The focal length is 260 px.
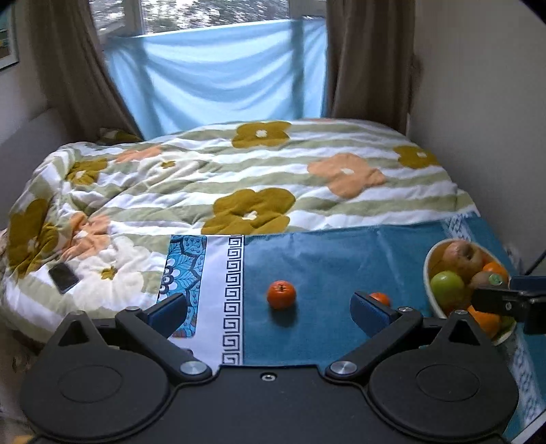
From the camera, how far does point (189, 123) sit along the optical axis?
1.462 metres

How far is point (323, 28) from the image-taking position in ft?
3.619

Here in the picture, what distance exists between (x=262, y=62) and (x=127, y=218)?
1.161 m

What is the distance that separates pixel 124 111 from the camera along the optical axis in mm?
1271

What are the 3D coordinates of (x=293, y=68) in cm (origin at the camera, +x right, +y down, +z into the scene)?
(15.1, -102.1, 129.7)

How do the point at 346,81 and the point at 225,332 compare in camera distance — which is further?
the point at 346,81

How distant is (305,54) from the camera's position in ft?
4.045

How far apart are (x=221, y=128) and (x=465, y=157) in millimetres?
1225

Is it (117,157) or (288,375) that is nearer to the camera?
(288,375)

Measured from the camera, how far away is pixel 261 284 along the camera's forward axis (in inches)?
14.48

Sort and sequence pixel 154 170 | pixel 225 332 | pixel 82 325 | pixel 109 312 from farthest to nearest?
pixel 154 170 → pixel 109 312 → pixel 225 332 → pixel 82 325

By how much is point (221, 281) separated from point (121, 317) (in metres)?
0.290

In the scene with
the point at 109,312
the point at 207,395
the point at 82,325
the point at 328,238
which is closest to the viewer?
the point at 207,395

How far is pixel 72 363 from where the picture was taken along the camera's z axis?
1.98 inches

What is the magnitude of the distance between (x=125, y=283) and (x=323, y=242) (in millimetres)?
521

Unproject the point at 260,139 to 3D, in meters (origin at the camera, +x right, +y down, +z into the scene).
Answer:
(-0.035, -0.445, 1.107)

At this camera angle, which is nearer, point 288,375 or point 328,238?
point 288,375

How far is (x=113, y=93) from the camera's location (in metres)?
1.145

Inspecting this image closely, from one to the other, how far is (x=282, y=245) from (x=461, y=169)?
3.627ft

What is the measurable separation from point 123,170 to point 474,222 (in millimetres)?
1239

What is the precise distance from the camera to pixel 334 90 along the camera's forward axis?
4.275ft

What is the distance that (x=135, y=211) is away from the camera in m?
0.828

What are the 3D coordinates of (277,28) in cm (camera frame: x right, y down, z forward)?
(5.0, -119.9, 109.9)
